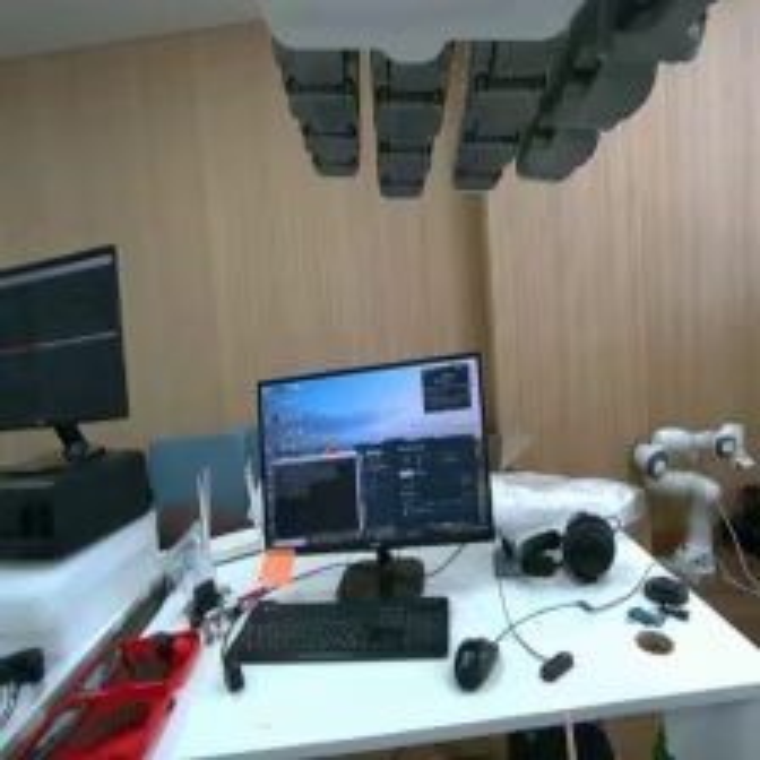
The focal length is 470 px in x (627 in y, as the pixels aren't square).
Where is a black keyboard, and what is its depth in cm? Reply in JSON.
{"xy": [347, 629], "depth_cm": 93.5}
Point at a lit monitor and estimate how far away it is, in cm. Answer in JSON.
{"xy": [374, 459], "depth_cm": 108.6}
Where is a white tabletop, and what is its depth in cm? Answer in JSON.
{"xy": [578, 676], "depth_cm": 76.4}
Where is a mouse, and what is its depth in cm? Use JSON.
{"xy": [476, 663], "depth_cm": 78.1}
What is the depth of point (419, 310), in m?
2.817
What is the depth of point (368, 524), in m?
1.082
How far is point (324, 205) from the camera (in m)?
2.795
